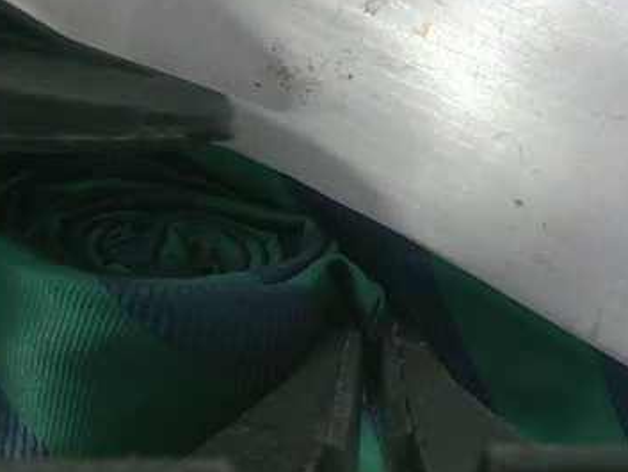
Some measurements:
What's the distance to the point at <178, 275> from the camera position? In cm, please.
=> 13
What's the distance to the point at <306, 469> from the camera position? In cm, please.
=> 8
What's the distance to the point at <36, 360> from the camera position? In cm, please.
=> 11
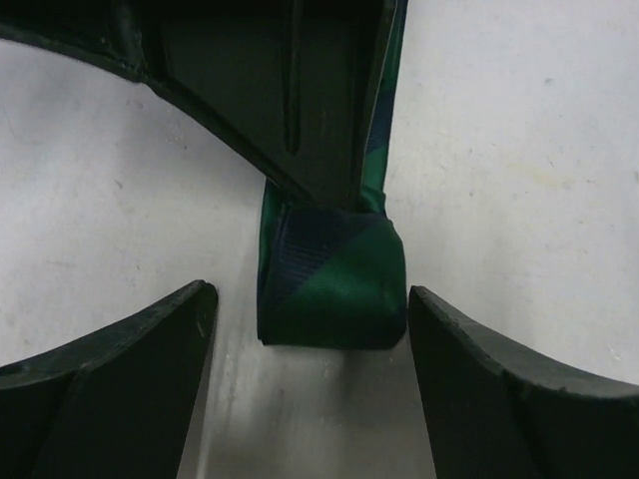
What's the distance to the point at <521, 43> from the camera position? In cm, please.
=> 21
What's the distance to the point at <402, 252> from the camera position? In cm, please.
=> 14
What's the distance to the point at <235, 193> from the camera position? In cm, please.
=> 17
